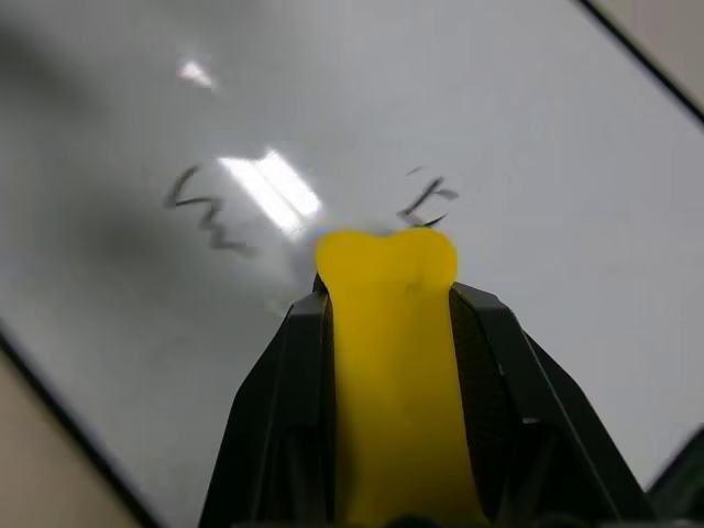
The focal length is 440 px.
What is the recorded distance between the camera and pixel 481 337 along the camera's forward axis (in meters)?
0.075

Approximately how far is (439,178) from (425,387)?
0.074 meters

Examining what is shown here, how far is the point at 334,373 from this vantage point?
0.088m

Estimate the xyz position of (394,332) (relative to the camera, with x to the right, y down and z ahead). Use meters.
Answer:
(0.010, 0.015, 0.093)

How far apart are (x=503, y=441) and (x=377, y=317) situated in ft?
0.121

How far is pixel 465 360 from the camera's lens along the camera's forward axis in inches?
3.30

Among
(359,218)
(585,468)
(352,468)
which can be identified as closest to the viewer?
(585,468)

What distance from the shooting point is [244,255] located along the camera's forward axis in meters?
0.125

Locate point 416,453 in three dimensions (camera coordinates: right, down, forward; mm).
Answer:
(13, 35, 79)

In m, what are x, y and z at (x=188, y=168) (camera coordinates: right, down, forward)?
(-0.046, -0.028, 0.126)

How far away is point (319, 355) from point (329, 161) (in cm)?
7.9

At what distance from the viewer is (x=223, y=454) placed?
0.196ft

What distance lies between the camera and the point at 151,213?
4.77 inches

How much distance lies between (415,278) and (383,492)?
44mm

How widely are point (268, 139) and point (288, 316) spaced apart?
2.78 inches

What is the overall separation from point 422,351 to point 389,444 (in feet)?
0.067

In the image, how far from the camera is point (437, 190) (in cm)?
13.7

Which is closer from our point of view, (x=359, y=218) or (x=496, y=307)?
(x=496, y=307)

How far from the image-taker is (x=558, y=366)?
0.225 feet

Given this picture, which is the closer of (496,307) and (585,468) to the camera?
(585,468)

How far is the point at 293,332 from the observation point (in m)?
0.076

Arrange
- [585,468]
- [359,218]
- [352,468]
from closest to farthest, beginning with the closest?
[585,468], [352,468], [359,218]
